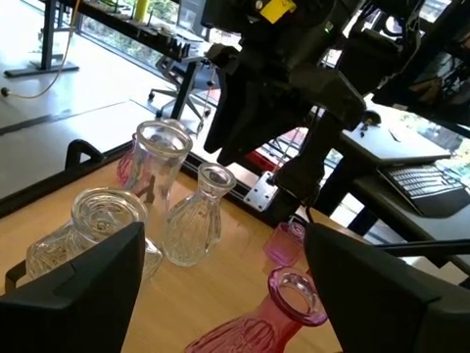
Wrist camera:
(1) In the robot's wrist image, does the tool tip move up or down to aim at the pink vase at pixel x=262, y=324? Use a full sentence.
Solution: As shown by the wrist cam, the gripper reaches the pink vase at pixel x=262, y=324 in aim by moving down.
(2) Sideways move to line up with the pink vase at pixel x=262, y=324, please. Measure in cm. Use a full sentence.
Solution: The sideways correction needed to align the end effector with the pink vase at pixel x=262, y=324 is 2.9 cm to the right.
(3) Ignoring left-right and up-down, how far ahead of the fingers along the approach axis is the pink vase at pixel x=262, y=324? Measure in cm. Use a full sentence.
Solution: Only counting the approach direction, the pink vase at pixel x=262, y=324 is forward of the fingertip plane by 4.8 cm.
